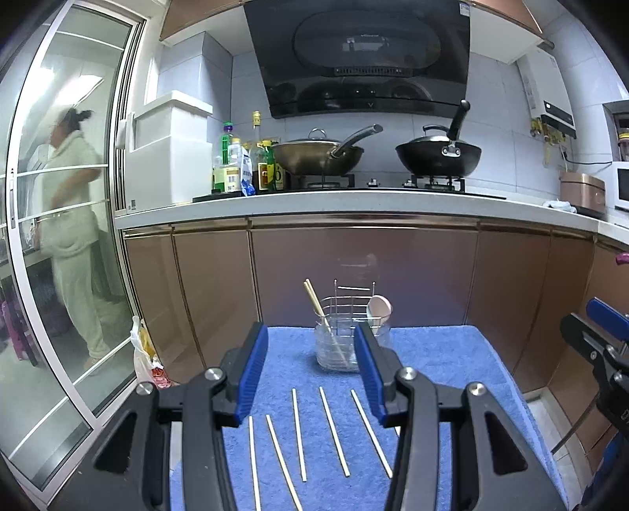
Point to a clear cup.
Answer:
[338, 350]

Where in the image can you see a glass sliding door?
(59, 236)

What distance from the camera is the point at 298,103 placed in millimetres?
893

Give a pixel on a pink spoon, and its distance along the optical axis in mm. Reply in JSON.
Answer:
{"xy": [379, 307], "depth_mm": 419}

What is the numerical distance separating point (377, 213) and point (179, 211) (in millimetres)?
522

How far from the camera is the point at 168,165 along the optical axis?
56.3cm

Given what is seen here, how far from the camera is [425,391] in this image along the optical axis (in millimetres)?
65

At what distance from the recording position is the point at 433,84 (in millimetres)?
702

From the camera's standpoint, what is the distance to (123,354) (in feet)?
2.75

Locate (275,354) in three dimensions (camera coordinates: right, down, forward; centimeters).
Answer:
(-8.2, 20.4, 52.0)

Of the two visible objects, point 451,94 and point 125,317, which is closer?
point 451,94

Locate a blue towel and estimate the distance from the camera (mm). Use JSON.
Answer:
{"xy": [433, 354], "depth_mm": 466}

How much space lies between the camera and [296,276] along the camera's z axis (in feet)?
1.95

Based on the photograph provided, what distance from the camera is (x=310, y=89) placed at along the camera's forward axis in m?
0.82

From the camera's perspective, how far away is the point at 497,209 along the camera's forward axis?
0.44 metres

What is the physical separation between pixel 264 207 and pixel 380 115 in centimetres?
78.6

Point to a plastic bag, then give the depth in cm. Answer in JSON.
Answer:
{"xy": [144, 354], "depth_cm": 79.0}

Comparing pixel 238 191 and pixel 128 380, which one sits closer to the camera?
pixel 238 191

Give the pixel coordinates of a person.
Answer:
[70, 200]

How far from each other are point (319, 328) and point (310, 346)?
4.86 inches

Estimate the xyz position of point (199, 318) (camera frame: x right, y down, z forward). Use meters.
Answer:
(-0.357, 0.170, 0.696)

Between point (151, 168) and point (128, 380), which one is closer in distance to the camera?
point (151, 168)

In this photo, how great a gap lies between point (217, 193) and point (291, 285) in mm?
335
